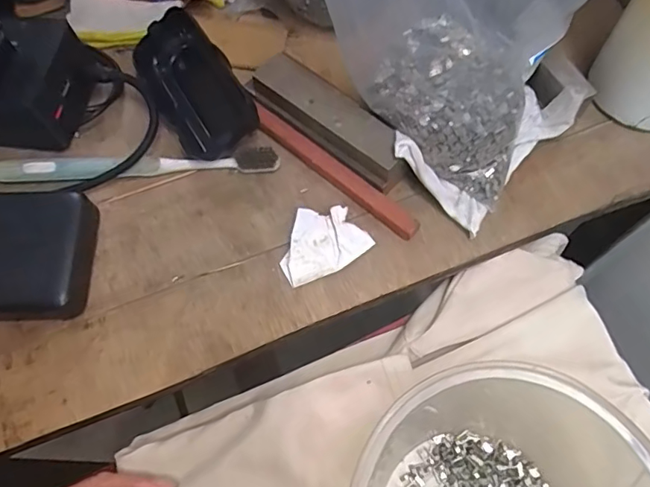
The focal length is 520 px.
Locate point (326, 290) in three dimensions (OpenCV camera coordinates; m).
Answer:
(0.001, 0.027, 0.300)

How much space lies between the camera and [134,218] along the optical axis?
0.32 meters

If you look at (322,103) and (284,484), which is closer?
(284,484)

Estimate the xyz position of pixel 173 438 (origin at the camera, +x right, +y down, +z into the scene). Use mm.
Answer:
(-87, 112, 298)

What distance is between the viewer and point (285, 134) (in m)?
0.33

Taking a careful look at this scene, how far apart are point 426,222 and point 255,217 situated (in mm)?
105

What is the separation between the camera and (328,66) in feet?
1.22

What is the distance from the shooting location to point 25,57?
32.3 cm

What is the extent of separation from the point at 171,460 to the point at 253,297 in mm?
103

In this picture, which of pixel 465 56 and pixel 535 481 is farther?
pixel 465 56

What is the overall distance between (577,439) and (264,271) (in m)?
0.20

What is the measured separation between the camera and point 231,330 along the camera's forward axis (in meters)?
0.29

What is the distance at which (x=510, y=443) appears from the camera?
0.968 ft

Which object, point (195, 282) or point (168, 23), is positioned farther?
point (168, 23)

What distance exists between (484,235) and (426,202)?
0.04 m

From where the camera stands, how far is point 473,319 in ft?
1.02

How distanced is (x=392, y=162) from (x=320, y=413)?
148mm

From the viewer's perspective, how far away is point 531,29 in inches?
12.77

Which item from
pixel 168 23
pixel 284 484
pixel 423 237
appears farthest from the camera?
pixel 168 23

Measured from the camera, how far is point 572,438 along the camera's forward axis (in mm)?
295

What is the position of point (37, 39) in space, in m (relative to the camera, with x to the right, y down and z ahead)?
(-0.183, -0.130, 0.329)

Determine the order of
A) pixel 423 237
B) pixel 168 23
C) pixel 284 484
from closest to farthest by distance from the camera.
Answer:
1. pixel 284 484
2. pixel 423 237
3. pixel 168 23

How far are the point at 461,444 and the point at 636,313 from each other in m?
0.38
